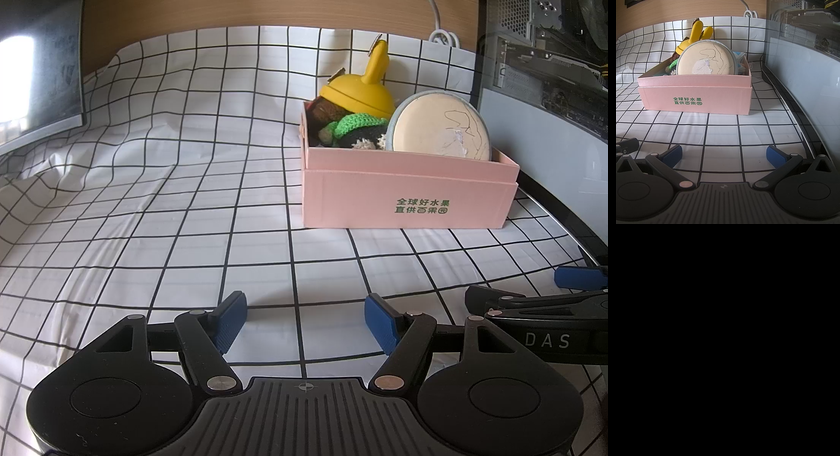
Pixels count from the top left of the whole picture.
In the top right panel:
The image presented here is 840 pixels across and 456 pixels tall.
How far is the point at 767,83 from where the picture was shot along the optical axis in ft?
1.06

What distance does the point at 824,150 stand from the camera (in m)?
0.12

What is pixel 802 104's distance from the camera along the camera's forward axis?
18.1cm

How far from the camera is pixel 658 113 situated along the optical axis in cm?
21.5

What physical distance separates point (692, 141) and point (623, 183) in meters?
0.13

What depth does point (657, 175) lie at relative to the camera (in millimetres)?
64

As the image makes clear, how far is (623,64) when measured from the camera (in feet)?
1.10

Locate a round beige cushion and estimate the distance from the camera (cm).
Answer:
(705, 59), 20.1 cm

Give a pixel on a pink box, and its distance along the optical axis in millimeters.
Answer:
(696,100), 202 millimeters

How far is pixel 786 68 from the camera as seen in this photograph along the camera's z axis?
0.769 ft

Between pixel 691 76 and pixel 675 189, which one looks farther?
pixel 691 76

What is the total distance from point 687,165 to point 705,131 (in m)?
0.06

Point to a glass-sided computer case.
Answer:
[817, 77]

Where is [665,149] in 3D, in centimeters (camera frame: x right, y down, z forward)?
(-8.3, 5.0, 15.4)

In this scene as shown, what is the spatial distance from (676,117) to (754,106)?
0.14 m

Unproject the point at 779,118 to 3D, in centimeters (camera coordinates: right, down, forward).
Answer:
(9.0, 1.1, 21.4)

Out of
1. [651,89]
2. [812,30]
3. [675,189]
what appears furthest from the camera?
[651,89]

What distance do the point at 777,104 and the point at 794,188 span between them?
0.712 feet

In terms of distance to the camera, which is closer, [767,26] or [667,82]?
[667,82]

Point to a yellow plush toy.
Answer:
(696,35)

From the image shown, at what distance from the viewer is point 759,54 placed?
1.176 ft
